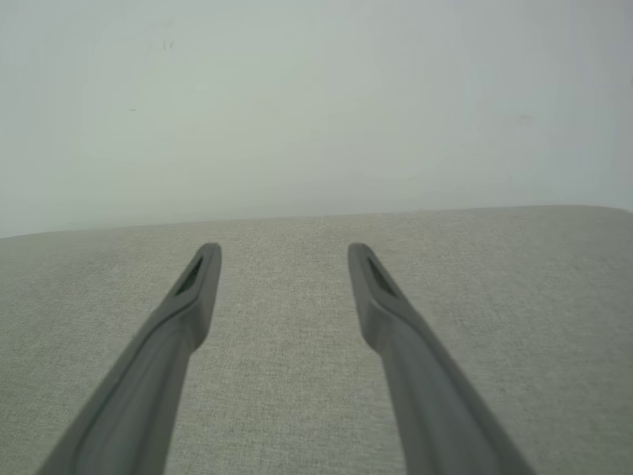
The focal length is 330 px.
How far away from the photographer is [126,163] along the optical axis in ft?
2.00

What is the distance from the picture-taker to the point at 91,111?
557 mm

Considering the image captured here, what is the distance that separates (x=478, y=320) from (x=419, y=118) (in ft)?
1.21

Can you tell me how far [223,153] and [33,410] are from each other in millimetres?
466

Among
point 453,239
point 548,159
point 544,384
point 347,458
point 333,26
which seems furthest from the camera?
point 548,159

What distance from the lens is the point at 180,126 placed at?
1.844ft

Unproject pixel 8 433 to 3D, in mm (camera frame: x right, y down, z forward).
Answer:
(-231, 149, 211)

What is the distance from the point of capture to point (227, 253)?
1.262ft

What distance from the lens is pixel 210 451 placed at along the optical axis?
199 millimetres

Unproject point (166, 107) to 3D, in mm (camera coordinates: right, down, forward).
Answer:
(-266, -233, 545)

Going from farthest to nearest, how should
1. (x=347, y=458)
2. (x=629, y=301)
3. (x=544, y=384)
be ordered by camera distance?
1. (x=629, y=301)
2. (x=544, y=384)
3. (x=347, y=458)

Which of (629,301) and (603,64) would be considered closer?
(629,301)

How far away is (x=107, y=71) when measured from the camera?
519 mm

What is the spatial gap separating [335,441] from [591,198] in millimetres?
621

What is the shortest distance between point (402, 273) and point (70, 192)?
72.1 cm

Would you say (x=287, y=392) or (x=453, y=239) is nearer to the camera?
(x=287, y=392)

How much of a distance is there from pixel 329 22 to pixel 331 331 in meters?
0.44

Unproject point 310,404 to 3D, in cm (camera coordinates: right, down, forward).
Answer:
(-0.4, 11.4, 22.2)

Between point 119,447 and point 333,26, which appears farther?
point 333,26

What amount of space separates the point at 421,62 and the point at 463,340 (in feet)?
1.36

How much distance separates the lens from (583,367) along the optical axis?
0.23 meters

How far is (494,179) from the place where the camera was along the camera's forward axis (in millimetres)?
579

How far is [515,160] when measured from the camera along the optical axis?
0.56 meters
